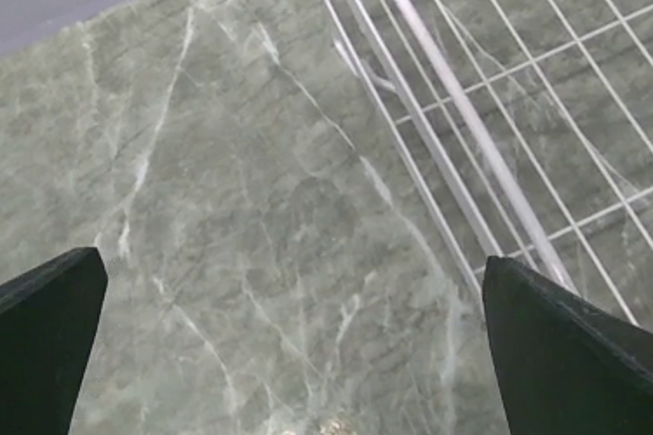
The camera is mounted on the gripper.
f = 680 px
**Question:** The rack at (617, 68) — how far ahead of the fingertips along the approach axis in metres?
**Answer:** 0.220 meters

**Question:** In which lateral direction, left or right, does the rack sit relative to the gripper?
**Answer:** right

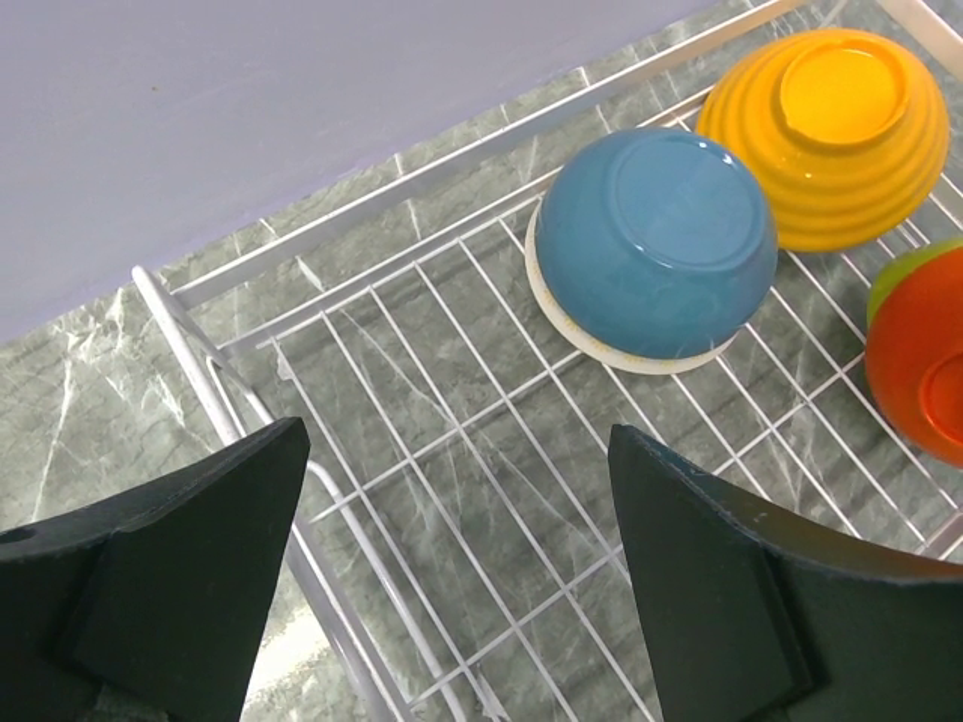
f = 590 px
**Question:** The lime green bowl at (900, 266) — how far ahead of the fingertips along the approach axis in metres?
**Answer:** 0.155 meters

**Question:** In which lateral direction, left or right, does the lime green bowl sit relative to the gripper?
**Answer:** right

